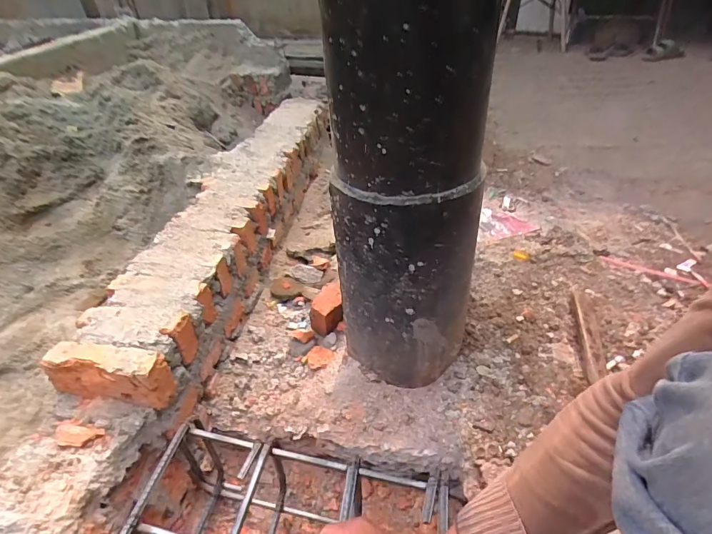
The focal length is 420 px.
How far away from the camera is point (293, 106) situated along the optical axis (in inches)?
49.55

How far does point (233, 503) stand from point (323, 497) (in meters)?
0.145

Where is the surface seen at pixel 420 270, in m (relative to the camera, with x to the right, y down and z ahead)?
(0.082, 0.004, 0.530)

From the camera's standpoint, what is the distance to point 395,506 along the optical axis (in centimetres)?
66.9

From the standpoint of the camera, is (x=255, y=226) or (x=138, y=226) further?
(x=138, y=226)

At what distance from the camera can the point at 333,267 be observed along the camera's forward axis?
0.931 metres

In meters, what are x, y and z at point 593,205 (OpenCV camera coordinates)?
(0.648, -0.168, 1.137)

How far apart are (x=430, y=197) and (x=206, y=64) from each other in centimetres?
155.4

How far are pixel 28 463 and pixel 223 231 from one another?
0.434 metres

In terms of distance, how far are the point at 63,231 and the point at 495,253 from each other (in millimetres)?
1060

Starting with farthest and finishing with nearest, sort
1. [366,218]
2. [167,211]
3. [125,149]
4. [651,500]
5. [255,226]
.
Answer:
[125,149] > [167,211] > [255,226] > [366,218] > [651,500]

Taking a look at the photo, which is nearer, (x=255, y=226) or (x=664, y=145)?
(x=255, y=226)

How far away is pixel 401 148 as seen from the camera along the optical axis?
439 millimetres

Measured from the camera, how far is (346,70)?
41.1cm

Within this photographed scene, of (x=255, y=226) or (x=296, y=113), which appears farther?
(x=296, y=113)

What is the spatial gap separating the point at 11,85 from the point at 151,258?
98.1 cm

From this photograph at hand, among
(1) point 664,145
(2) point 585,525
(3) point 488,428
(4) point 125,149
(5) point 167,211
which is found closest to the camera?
(2) point 585,525

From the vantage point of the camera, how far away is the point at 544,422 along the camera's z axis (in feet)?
1.998

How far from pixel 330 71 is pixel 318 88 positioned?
1.649 m

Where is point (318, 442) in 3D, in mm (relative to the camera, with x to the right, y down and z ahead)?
(-60, 280, 664)

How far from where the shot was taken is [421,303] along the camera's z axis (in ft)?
1.852

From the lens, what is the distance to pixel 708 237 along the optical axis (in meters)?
0.983

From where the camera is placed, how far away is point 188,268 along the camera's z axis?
27.34 inches
